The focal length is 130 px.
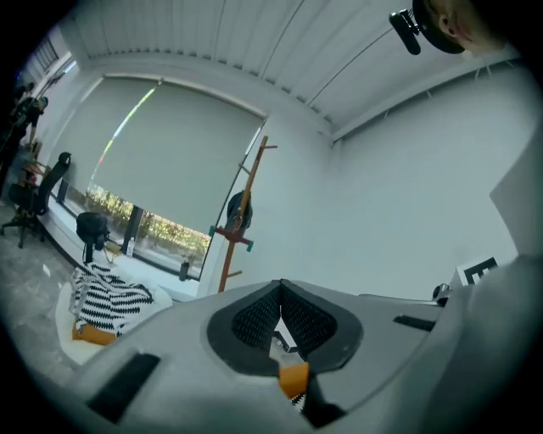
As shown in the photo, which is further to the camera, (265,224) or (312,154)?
(312,154)

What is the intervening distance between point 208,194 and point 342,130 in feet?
6.079

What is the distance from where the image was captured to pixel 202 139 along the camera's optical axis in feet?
3.474

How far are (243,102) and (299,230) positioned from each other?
1637 millimetres

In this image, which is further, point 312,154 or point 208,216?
point 312,154

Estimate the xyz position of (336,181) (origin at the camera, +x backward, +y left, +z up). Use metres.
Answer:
(-1.452, -0.739, 0.444)

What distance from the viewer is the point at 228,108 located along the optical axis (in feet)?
3.819

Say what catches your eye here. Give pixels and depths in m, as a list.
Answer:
- wide roller blind (170, 153): 0.931 m

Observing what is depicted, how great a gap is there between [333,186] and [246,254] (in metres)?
1.247

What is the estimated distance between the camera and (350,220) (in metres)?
1.163

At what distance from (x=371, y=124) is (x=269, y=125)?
1305mm

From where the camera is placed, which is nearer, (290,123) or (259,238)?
(259,238)

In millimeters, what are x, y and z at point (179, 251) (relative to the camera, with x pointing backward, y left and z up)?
(-1039, 914, -316)

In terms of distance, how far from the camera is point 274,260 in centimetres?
119.2

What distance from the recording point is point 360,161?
4.116ft

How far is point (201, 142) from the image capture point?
105.6 cm

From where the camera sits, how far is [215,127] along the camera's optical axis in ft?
3.637

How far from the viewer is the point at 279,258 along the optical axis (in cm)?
121.7
